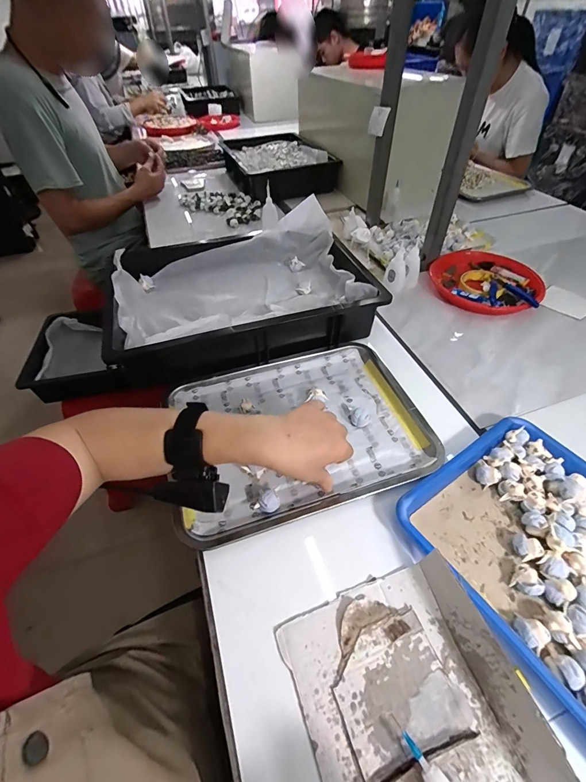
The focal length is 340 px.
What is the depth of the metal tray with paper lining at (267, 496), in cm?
49.0
